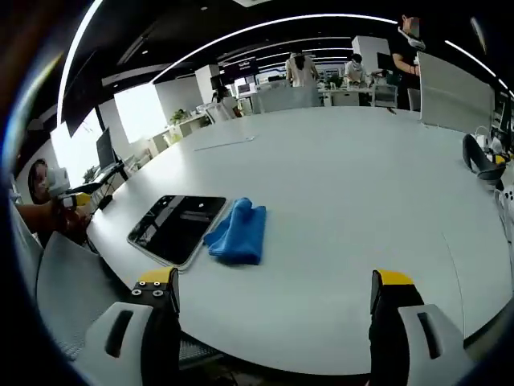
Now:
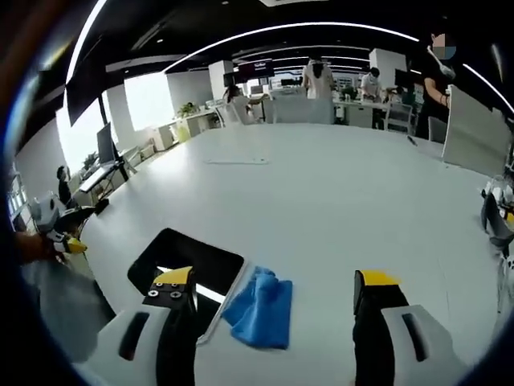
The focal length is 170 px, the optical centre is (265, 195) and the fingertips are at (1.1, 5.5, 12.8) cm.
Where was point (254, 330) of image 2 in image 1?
[227, 242]
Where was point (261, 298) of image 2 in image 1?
[235, 216]
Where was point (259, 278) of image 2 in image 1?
[235, 204]
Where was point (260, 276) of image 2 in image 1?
[237, 202]
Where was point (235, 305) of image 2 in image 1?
[215, 231]
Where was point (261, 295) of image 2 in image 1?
[235, 213]
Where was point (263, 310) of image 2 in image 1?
[237, 226]
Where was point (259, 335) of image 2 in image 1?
[231, 247]
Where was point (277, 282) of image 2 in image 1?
[252, 206]
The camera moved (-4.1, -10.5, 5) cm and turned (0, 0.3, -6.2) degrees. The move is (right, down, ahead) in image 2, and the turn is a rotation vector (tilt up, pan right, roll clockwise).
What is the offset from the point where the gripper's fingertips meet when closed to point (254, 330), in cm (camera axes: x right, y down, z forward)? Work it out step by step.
In image 1: (227, 242)
Lens distortion: too large to triangulate
Depth by eye ≈ 15.4 cm
Right of the camera ≈ -1.3 cm
Down from the camera ≈ 16.0 cm
Offset = (right, down, depth) - fingertips = (-1.3, 16.0, 15.4) - (1.1, 5.5, 12.8) = (-2.4, 10.5, 2.6) cm
If I closed now, would that point be between the fingertips? no
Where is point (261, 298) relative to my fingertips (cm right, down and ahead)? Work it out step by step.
In image 1: (235, 216)
Lens distortion: too large to triangulate
Depth by eye ≈ 19.2 cm
Right of the camera ≈ -0.6 cm
Down from the camera ≈ 13.4 cm
Offset = (right, down, depth) - fingertips = (-0.6, 13.4, 19.2) - (1.1, 5.5, 12.8) = (-1.7, 7.9, 6.4) cm
If I closed now, would that point be between the fingertips? no
